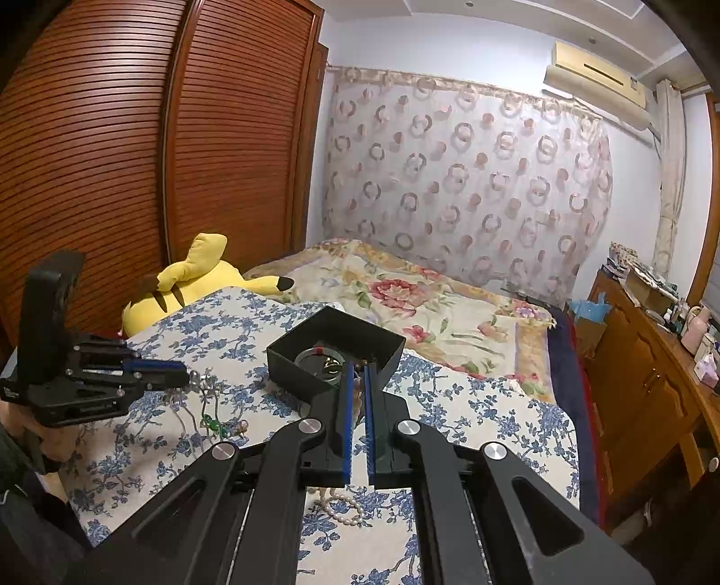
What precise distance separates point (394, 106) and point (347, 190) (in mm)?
825

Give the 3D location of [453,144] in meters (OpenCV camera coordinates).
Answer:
(0.694, -1.168, 1.705)

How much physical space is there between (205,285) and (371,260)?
0.94 meters

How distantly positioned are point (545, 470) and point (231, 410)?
391 millimetres

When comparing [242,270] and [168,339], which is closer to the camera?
[168,339]

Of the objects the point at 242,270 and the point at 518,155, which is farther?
the point at 518,155

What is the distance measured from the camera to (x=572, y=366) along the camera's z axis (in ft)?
2.78

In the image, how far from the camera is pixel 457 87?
1.49 m

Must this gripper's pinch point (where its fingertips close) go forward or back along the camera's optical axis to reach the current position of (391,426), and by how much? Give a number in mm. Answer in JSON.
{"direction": "back", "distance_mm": 48}

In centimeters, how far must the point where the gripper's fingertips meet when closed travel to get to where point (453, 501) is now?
8.5

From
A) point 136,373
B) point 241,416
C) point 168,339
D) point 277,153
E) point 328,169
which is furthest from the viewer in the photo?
point 328,169

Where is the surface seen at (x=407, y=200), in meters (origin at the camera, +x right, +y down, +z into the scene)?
(0.380, -0.801, 2.028)

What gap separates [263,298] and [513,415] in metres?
0.47

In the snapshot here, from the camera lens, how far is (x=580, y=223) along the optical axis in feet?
4.81

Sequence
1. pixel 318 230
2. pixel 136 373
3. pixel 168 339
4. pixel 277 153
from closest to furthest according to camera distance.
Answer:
pixel 136 373 < pixel 168 339 < pixel 277 153 < pixel 318 230

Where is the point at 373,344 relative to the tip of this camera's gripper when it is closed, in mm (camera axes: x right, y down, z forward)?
(20, 19, 254)

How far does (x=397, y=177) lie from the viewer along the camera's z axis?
6.497ft

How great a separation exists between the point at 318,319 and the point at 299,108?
48.46 inches

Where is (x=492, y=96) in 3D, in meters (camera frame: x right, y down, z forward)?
(0.965, -1.494, 1.412)

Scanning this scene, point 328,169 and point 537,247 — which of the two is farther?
point 328,169

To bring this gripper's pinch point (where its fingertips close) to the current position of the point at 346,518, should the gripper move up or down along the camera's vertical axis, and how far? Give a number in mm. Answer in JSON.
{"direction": "down", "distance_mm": 160}

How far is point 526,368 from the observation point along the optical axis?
0.84 metres

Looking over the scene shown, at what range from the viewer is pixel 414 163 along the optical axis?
1.88 m

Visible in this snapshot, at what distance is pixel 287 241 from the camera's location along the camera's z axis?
4.751 feet

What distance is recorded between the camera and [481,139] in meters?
1.60

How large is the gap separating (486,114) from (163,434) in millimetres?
2279

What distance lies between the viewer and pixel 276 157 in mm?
1140
